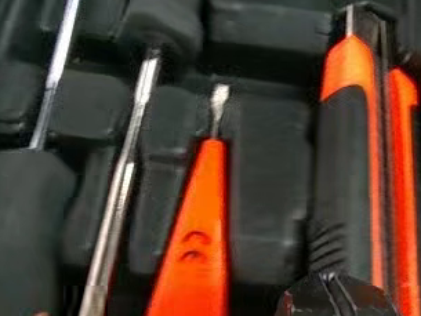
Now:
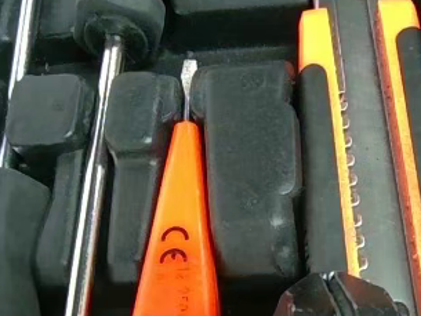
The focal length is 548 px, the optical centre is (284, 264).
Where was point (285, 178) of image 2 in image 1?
[298, 206]
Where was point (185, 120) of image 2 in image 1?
[213, 139]
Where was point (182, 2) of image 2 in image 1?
[219, 31]
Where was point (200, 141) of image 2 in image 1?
[226, 160]
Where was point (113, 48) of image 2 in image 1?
[152, 61]
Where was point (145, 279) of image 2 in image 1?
[165, 273]
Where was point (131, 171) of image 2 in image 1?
[159, 175]
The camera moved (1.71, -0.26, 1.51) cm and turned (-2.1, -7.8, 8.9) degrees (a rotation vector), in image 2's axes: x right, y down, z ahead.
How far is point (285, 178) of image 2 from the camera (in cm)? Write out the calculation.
Match in image 1: (298, 206)
Lens distortion: small
Without the rotation = (298, 206) rotated by (2.1, 7.8, -8.9) degrees = (362, 178)
Disparity in x = 362 − 285 = 77 px
Pixels from centre = 362 − 284 = 78 px
Depth = (focal length × move right − pixels from centre × move ahead) ÷ disparity = (548 × 1.71 − 78 × 1.51) ÷ 77 = (937.08 − 117.78) ÷ 77 = 819.3 ÷ 77 = 10.6 cm
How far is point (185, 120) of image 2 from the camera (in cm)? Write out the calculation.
Match in image 1: (213, 139)
Lens distortion: small
Without the rotation = (213, 139) rotated by (2.1, 7.8, -8.9) degrees = (267, 126)
Disparity in x = 267 − 185 = 82 px
Pixels from centre = 267 − 284 = -17 px
Depth = (focal length × move right − pixels from centre × move ahead) ÷ disparity = (548 × 1.71 − (-17) × 1.51) ÷ 82 = (937.08 − (-25.67)) ÷ 82 = 962.75 ÷ 82 = 11.7 cm
